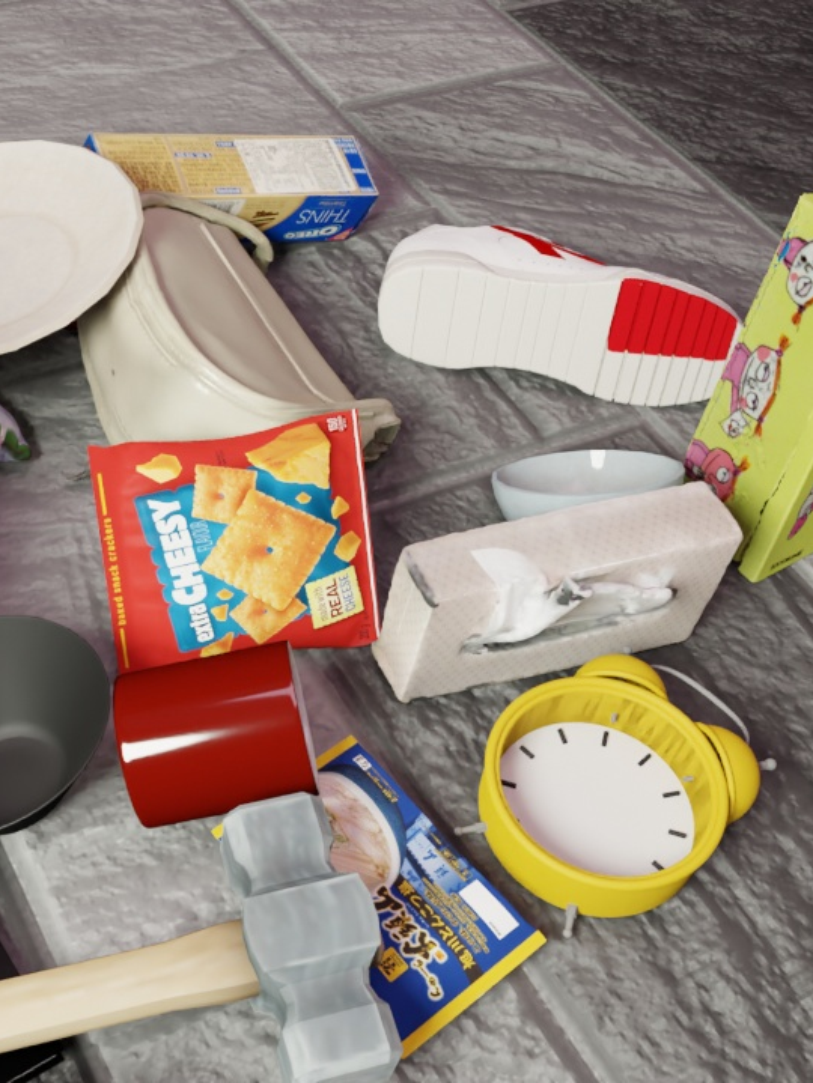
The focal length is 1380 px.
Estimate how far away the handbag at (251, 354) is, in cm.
84.0
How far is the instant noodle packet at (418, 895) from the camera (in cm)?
63.4
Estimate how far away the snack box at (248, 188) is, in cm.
93.4
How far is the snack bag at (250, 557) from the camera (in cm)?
71.6
